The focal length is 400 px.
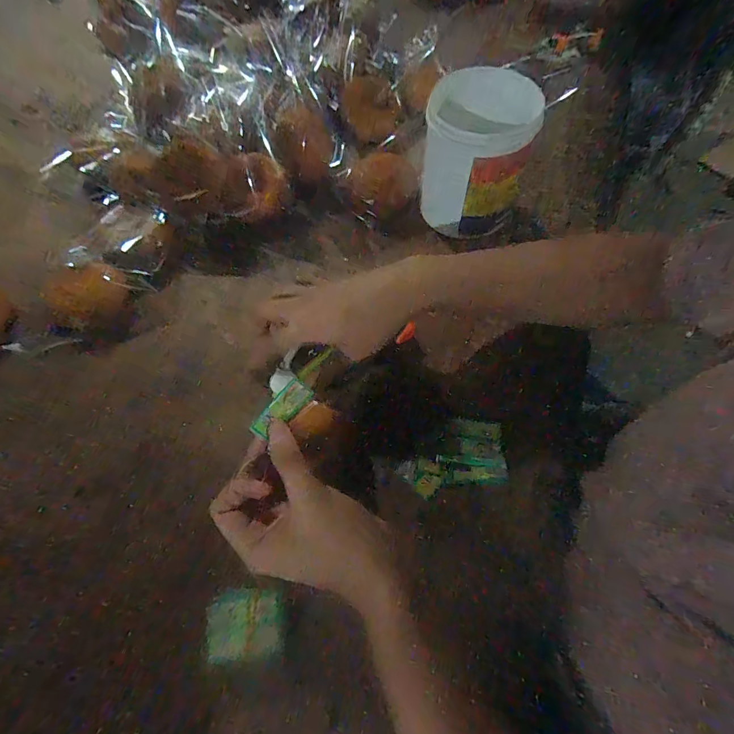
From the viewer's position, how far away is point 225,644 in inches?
10.87

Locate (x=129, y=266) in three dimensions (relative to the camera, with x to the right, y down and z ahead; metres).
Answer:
(-0.253, -0.107, 0.424)

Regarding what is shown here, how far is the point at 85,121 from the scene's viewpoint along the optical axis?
1.929ft

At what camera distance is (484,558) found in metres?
0.320

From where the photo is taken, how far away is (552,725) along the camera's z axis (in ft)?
0.808

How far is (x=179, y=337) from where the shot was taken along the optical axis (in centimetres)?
41.2

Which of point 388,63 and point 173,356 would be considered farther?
point 388,63

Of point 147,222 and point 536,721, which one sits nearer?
point 536,721

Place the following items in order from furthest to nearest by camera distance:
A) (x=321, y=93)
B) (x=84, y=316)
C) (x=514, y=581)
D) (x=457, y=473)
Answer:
1. (x=321, y=93)
2. (x=84, y=316)
3. (x=457, y=473)
4. (x=514, y=581)

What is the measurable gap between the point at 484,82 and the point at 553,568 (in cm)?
44.5

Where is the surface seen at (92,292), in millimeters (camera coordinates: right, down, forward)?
(-284, -77, 413)

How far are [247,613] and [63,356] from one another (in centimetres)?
30.0

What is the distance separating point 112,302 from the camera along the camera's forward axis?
0.412 metres

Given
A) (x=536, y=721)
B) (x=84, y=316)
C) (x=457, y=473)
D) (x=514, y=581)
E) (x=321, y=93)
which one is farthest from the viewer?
(x=321, y=93)

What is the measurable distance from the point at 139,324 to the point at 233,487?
235 millimetres

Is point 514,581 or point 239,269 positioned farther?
point 239,269

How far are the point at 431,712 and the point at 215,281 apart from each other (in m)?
0.418

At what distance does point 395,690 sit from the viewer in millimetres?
267

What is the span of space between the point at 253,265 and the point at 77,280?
0.178m

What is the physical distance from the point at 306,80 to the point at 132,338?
1.271ft

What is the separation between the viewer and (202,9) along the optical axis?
0.527m

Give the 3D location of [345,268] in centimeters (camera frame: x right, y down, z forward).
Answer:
(-2.5, -11.2, 45.2)

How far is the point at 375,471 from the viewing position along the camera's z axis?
349 mm
